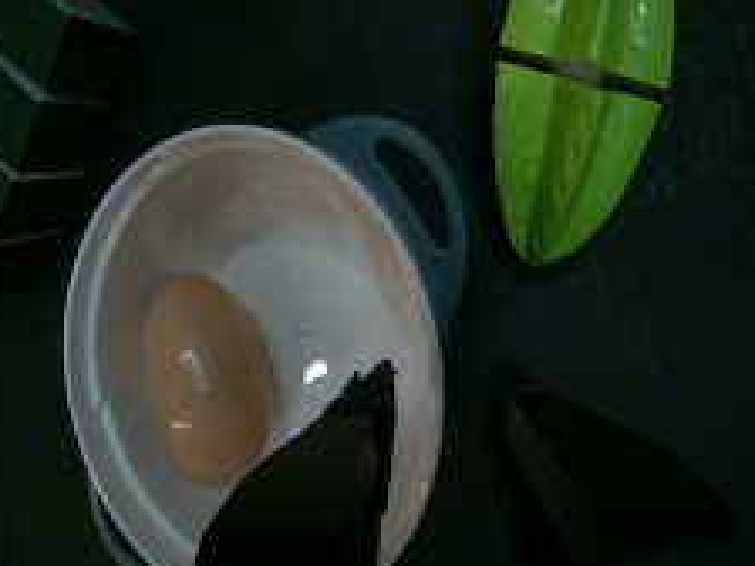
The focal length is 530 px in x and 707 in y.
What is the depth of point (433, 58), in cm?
18.5
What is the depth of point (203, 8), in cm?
19.0
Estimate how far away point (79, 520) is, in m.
0.23
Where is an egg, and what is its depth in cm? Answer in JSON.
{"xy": [197, 362], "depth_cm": 16.4}
